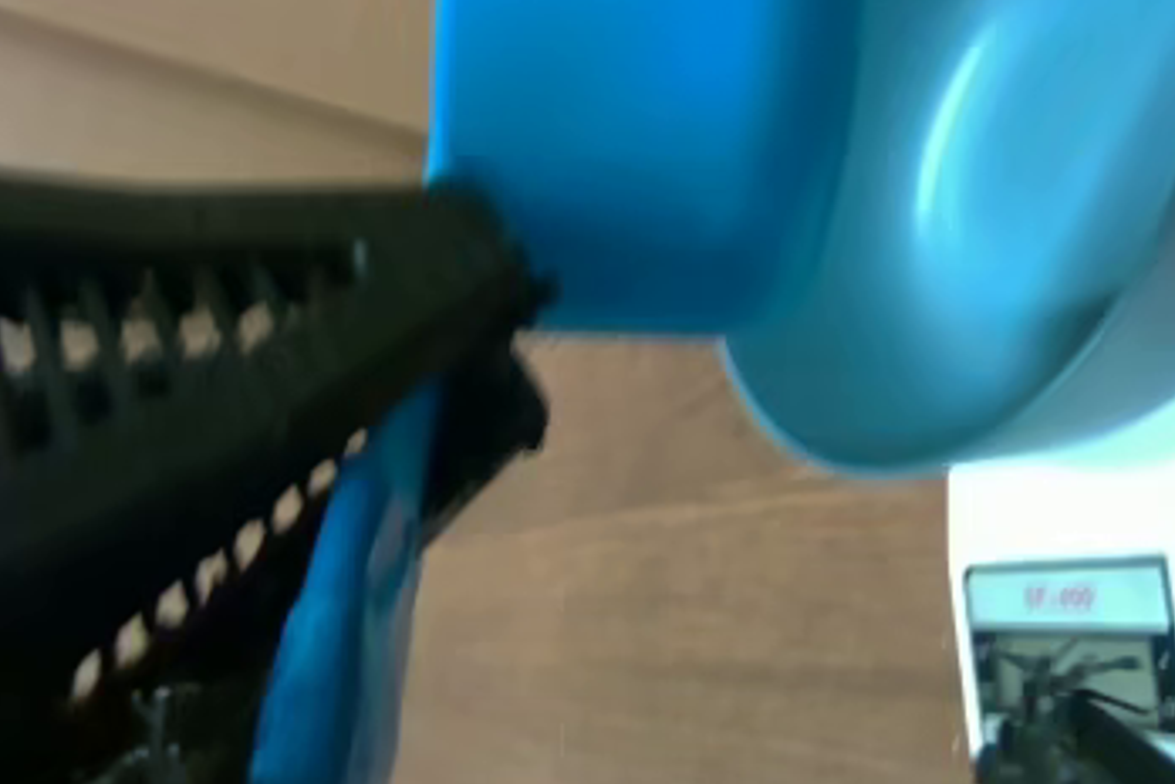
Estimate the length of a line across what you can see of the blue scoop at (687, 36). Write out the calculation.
Real size ≈ 4.3 cm
Edges: (436, 14), (853, 52)
Size in pixels = √((853 - 436)² + (52 - 14)²) = 419 px
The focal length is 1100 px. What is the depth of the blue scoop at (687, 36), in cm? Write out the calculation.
Distance from the camera = focal length × real size / size in pixels = 1100 × 4.3 / 419 = 11.3 cm
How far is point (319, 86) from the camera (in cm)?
85.4
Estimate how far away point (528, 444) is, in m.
0.12
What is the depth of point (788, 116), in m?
0.11
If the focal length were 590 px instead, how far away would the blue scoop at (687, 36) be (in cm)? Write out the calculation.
Distance from the camera = focal length × real size / size in pixels = 590 × 4.3 / 419 = 6.1 cm
